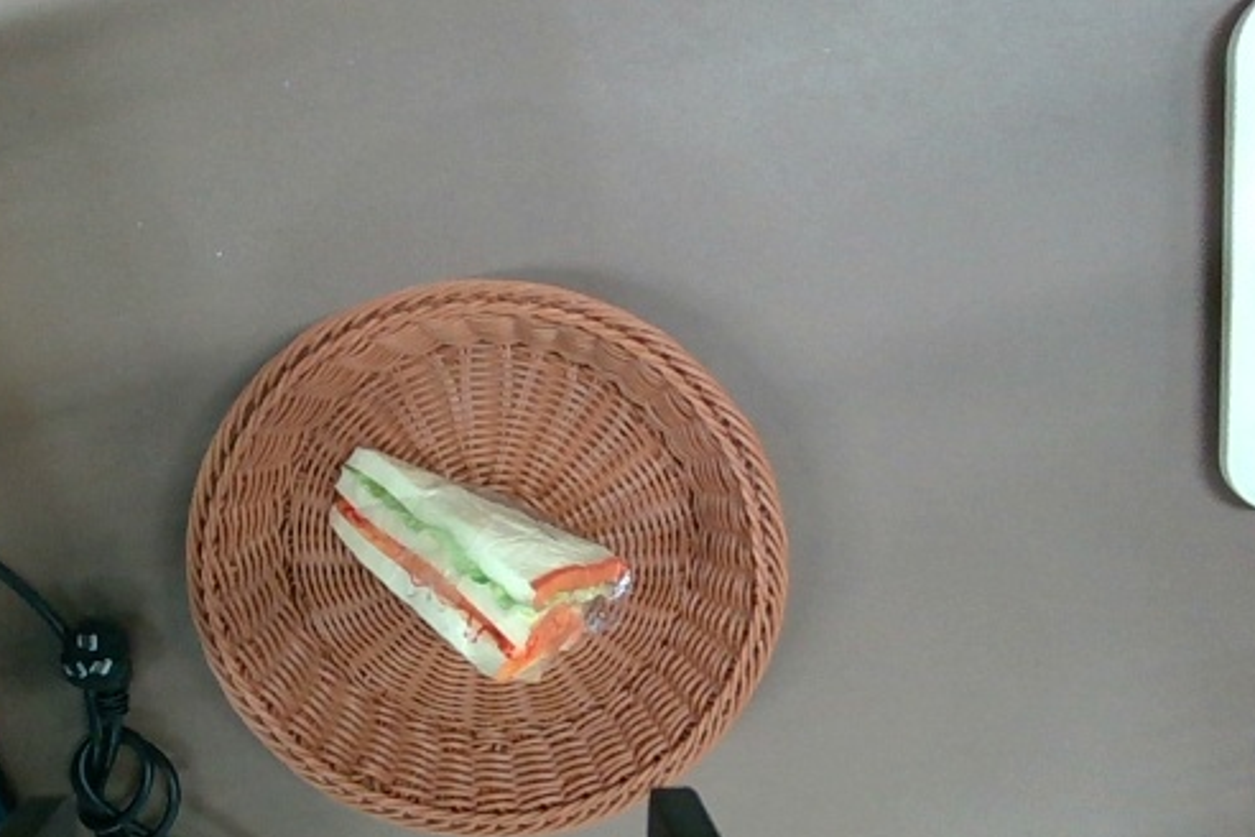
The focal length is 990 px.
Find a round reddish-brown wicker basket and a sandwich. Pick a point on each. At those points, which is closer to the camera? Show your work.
Round reddish-brown wicker basket: at (677, 649), depth ≈ 53.1 cm
Sandwich: at (478, 565), depth ≈ 43.8 cm
Compare the depths: 43.8 < 53.1
Closer to the camera: sandwich
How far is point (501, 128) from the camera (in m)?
0.49
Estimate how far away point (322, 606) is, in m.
0.54
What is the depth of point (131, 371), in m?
0.52
